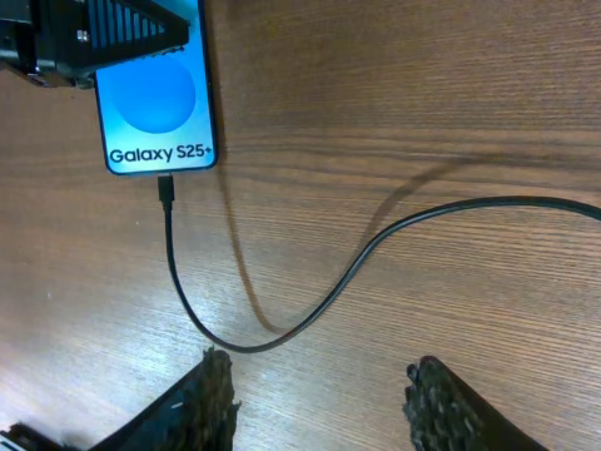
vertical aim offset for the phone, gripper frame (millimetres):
40 up
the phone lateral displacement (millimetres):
123 to the left
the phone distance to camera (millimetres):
284
